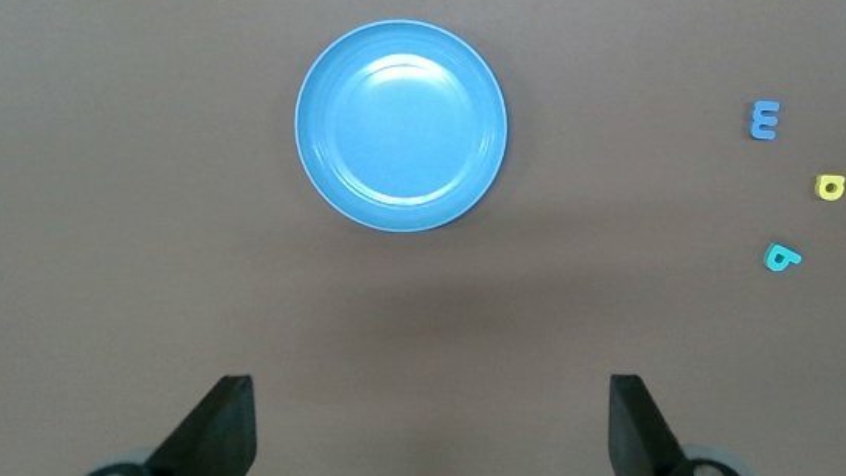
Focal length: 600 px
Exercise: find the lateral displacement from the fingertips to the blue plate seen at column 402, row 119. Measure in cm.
left 5.7
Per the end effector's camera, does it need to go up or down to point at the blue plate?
up
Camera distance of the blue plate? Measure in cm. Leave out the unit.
57.7
